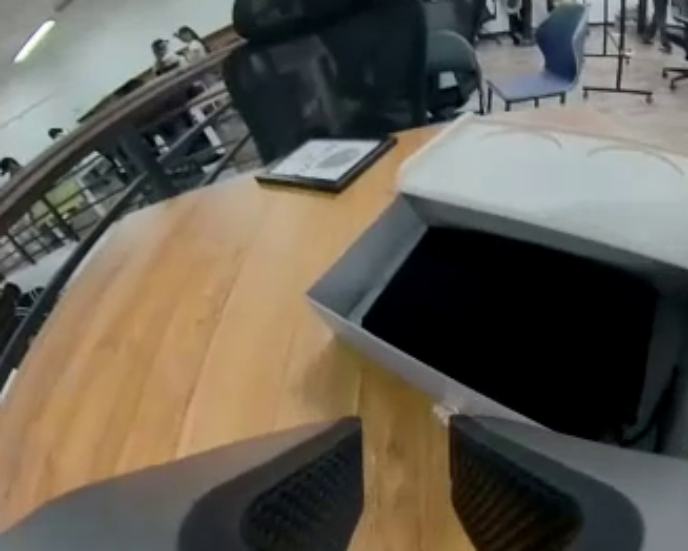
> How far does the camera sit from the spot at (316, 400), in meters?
Around 0.230m.
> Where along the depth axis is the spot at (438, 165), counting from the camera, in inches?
Approximately 10.4in.
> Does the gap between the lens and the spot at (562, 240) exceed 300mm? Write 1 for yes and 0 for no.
0
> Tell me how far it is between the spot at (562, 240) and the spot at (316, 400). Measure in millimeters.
212mm
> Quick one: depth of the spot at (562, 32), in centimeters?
Estimated at 108.0cm.
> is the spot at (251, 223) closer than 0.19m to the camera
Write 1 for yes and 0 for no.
0
